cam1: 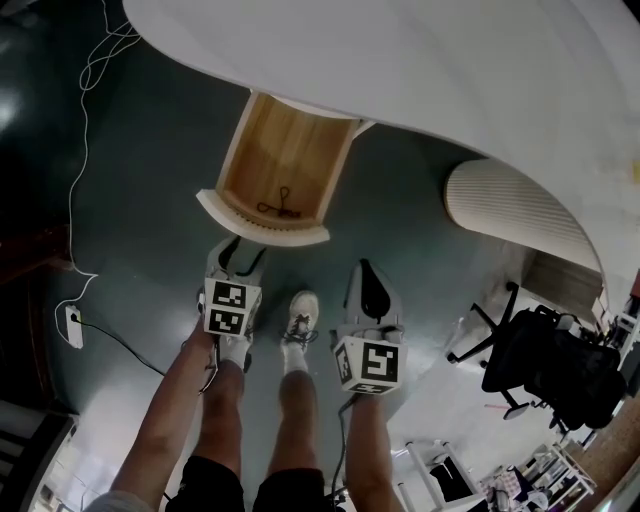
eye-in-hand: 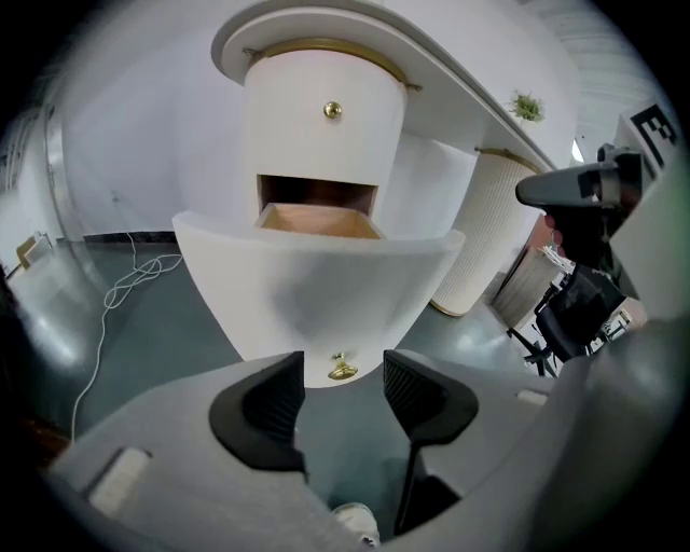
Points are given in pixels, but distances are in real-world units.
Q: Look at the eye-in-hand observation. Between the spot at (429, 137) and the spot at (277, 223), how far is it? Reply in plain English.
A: Going straight from the spot at (277, 223) to the spot at (429, 137) covers 31.3 inches.
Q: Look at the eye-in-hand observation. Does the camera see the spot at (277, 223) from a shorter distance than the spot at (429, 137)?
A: Yes
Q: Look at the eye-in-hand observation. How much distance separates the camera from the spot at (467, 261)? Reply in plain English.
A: From the lens, the spot at (467, 261) is about 23.2 inches away.
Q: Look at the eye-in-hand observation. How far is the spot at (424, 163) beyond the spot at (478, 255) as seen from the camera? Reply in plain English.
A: The spot at (424, 163) is farther from the camera than the spot at (478, 255) by 5.2 inches.
